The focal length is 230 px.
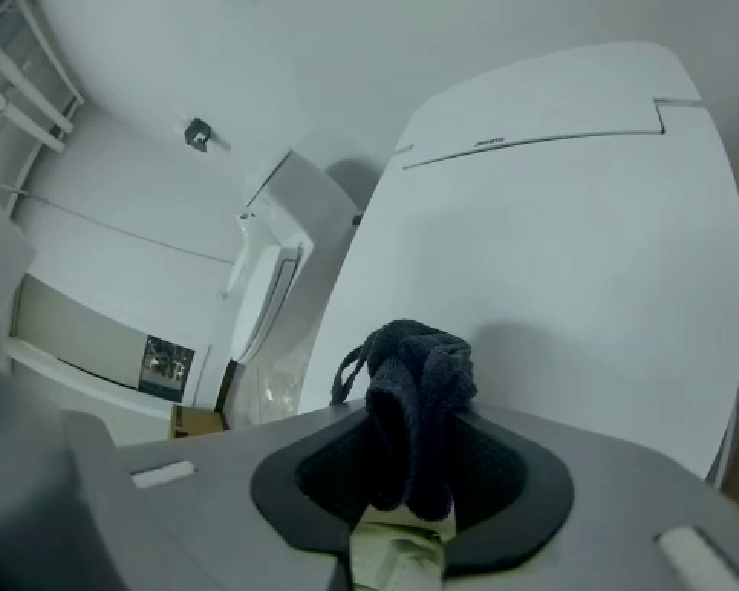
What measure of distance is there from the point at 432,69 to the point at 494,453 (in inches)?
24.22

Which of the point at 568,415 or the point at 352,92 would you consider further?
the point at 352,92

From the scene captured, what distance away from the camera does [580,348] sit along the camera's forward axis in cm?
9.7

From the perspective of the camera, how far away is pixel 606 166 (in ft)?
0.328

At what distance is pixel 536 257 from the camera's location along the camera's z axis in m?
0.133

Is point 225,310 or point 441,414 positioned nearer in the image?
point 441,414

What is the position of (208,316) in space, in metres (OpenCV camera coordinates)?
(-1.600, 0.213, 2.149)

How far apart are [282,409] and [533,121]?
1.638 meters

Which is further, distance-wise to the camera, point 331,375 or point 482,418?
point 331,375

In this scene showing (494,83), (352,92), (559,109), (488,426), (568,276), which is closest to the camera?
(488,426)

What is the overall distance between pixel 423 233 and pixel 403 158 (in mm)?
168

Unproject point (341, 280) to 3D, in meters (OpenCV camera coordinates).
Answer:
(-0.038, -0.020, 0.321)

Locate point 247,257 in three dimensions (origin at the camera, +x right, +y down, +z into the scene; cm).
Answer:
(-86.2, -25.1, 156.4)

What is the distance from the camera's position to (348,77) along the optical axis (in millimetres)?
466

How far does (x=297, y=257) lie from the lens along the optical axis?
2.569 ft

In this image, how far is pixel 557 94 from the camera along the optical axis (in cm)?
14.0

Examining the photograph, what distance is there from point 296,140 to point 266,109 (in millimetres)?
168

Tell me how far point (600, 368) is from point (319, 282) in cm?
81.9

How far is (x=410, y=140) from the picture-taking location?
1.052 ft

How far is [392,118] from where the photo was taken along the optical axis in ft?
1.790

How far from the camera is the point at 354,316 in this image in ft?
0.901

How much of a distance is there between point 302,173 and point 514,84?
25.30 inches

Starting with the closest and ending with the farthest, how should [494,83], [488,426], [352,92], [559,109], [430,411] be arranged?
[488,426] → [430,411] → [559,109] → [494,83] → [352,92]
